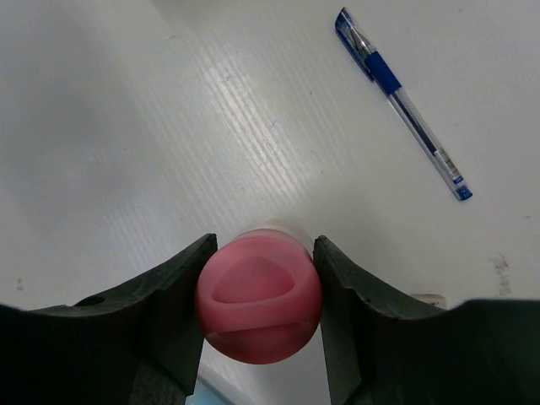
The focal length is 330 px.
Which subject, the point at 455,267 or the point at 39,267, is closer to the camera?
the point at 455,267

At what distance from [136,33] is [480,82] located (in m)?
0.240

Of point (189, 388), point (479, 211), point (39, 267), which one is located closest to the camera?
point (189, 388)

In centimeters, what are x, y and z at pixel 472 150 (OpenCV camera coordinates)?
(12.8, -3.3, 21.7)

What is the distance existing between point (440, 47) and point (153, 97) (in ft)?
0.655

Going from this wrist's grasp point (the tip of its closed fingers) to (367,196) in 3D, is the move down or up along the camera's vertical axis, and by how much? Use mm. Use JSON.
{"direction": "up", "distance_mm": 22}

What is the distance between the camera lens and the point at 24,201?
0.240 metres

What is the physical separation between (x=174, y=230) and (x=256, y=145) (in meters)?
0.082

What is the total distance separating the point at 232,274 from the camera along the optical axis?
10.2cm

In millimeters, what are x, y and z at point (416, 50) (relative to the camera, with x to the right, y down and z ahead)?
(93, -101, 220)

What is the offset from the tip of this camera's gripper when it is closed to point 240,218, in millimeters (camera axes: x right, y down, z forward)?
(-19, -7, 79)

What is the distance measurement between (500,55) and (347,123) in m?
0.110

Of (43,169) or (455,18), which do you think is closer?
(455,18)

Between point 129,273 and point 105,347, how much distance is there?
19.4 cm

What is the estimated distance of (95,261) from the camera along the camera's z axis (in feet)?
0.771

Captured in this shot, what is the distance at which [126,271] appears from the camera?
0.233 meters

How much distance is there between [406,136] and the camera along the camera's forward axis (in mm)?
220

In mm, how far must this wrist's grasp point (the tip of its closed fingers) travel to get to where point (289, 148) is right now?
95

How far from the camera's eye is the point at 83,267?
236mm

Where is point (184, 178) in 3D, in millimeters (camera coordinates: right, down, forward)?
(-65, -15, 231)

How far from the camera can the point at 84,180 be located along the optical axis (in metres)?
0.236

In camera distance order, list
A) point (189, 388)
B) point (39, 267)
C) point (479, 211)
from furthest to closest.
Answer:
1. point (39, 267)
2. point (479, 211)
3. point (189, 388)

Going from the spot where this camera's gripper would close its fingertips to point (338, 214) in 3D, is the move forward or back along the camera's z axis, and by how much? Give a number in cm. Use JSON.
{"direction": "forward", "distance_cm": 7.4}

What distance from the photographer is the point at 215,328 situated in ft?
0.322

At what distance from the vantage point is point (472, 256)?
0.216m

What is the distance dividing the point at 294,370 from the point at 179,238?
120 millimetres
